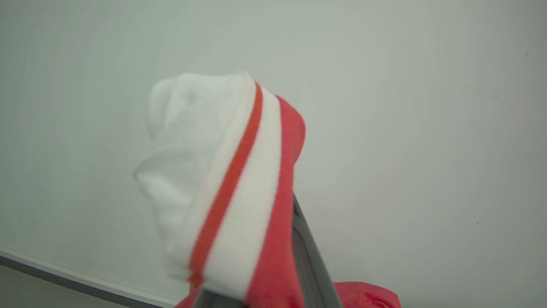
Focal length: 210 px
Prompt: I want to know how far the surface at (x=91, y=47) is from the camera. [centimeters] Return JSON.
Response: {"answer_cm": 44.7}

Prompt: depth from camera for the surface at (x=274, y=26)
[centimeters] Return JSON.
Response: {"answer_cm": 41.3}

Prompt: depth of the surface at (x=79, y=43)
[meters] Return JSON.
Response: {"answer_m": 0.446}

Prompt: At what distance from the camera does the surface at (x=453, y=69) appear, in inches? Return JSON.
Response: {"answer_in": 15.9}

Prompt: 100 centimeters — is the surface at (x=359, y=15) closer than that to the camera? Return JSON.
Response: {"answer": true}

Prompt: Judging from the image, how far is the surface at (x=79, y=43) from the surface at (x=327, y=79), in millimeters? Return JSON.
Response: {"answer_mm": 562}

